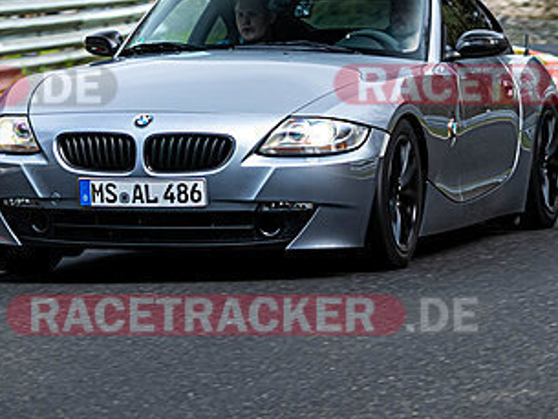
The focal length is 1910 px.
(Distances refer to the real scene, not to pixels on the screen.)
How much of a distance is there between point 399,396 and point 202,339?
1166mm

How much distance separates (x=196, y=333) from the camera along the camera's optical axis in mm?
7185

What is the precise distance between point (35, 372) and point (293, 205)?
1978mm

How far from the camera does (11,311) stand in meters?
7.67

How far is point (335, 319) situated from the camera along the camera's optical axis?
295 inches

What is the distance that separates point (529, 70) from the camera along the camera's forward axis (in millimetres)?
10664

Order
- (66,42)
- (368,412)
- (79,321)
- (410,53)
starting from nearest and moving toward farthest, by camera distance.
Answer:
(368,412)
(79,321)
(410,53)
(66,42)

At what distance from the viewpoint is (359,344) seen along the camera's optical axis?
6995 mm

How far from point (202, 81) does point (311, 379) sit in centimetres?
255

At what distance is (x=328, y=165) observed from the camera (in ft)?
26.8

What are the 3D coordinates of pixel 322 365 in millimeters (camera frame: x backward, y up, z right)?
(-6614, -535, 151)

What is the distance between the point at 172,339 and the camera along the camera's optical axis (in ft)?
23.2

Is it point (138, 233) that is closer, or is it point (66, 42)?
point (138, 233)

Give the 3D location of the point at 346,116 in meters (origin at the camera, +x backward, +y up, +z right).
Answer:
(-8.30, 0.41, 0.29)

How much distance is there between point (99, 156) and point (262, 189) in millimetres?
728

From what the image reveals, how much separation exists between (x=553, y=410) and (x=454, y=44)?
13.5 ft

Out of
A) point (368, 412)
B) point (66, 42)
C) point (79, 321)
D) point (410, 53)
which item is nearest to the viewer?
point (368, 412)

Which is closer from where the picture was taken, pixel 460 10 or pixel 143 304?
pixel 143 304

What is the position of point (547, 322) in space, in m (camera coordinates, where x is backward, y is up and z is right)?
(-7.47, -0.44, 1.04)

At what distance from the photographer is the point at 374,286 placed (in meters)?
8.30

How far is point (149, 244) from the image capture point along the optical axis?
8.20 meters

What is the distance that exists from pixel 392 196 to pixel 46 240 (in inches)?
61.2

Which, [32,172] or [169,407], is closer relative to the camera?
[169,407]
